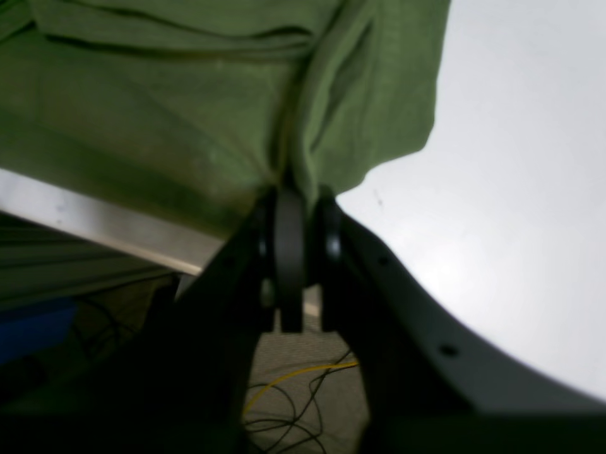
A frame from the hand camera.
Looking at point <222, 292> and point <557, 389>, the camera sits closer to point <557, 389>.
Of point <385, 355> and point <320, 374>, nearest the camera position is point <385, 355>.
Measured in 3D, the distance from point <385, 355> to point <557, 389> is 3.0 cm.
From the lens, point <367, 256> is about 8.4 cm away.
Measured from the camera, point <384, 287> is 7.3 cm away.
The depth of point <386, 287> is 7.3 cm.
